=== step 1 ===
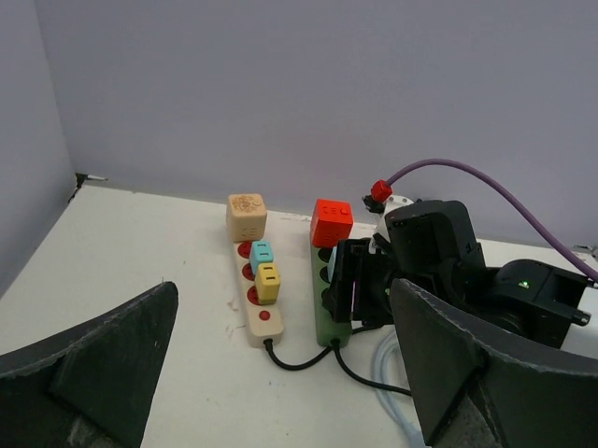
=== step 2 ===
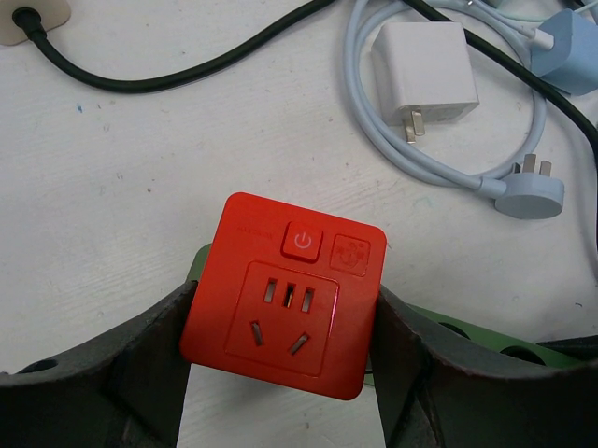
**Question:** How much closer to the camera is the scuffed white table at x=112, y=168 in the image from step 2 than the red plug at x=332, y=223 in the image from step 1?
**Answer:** 381 millimetres

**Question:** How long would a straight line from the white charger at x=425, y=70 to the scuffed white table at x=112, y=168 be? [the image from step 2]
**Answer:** 193 millimetres

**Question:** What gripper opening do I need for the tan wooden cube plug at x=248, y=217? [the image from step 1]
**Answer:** 63 millimetres

